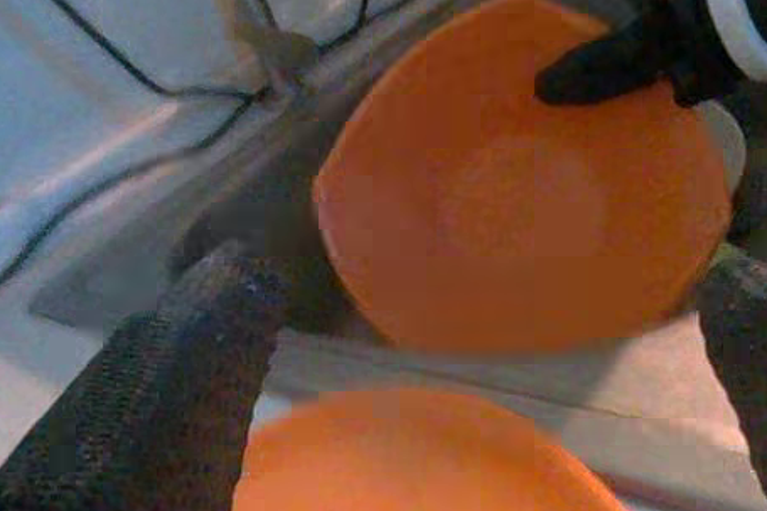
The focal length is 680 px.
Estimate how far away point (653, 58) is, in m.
0.30
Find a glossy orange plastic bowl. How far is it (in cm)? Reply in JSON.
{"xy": [491, 220], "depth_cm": 39.7}
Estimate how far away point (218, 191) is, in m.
0.47
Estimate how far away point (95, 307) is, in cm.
37.3
